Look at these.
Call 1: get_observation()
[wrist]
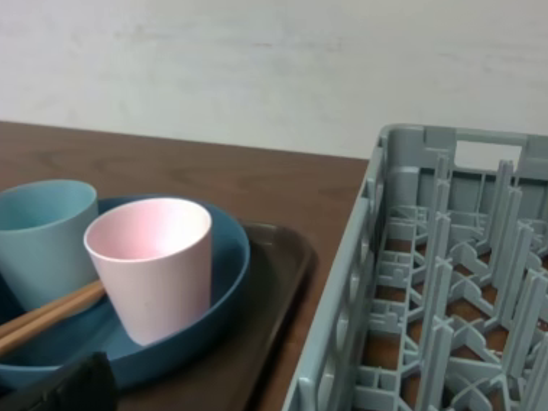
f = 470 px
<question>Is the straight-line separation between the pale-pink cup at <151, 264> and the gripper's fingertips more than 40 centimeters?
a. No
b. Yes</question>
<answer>a. No</answer>
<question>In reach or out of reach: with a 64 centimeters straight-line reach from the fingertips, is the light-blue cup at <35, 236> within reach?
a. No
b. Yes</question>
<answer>b. Yes</answer>
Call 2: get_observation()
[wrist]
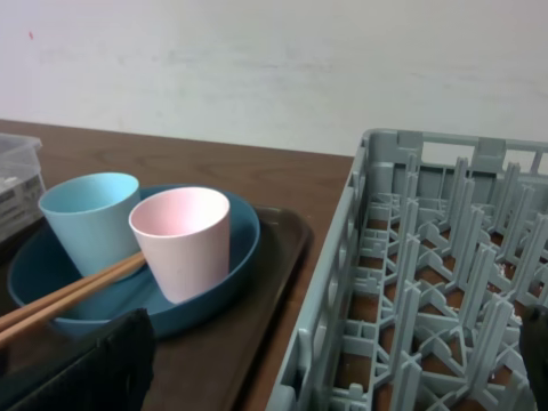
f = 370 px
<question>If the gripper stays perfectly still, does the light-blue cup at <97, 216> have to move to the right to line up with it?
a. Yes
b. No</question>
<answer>a. Yes</answer>
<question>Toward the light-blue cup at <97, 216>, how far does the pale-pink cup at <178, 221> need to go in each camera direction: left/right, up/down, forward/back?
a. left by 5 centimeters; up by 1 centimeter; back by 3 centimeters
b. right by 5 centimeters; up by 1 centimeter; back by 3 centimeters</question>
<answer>a. left by 5 centimeters; up by 1 centimeter; back by 3 centimeters</answer>
